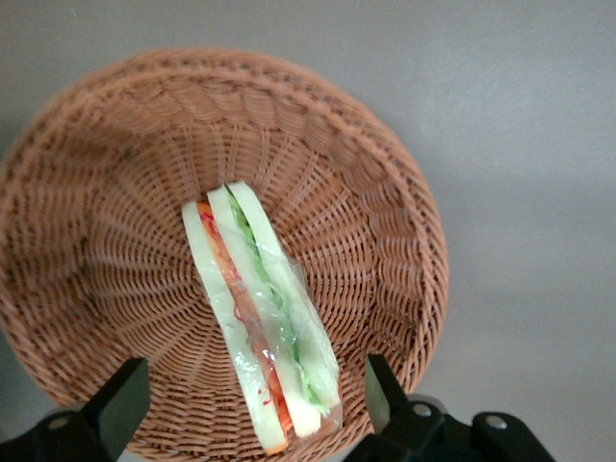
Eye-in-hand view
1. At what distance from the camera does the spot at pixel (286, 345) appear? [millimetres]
200 mm
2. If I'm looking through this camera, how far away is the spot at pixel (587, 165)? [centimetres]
26.6 cm
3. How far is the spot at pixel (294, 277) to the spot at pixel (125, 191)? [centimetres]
13.7 cm
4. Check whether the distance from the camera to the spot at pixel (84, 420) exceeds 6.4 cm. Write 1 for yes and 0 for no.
1
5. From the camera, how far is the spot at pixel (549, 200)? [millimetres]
273 mm
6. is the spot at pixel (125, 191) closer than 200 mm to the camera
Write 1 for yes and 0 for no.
0
